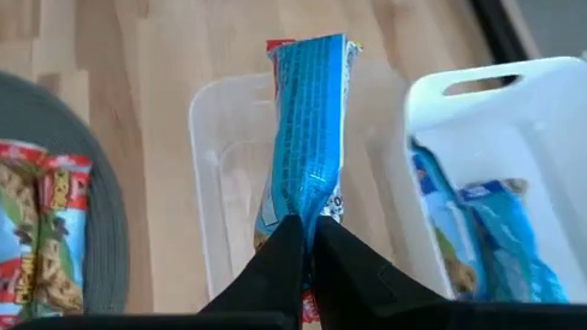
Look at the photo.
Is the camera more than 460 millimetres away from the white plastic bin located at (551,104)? no
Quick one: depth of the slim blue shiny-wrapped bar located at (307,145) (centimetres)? 11.5 centimetres.
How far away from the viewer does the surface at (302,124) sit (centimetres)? Somewhere near 11.9 centimetres.
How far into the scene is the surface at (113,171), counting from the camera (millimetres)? 298 millimetres, roughly.
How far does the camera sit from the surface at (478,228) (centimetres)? I'd estimate 27.3 centimetres.
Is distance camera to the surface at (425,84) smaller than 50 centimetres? yes
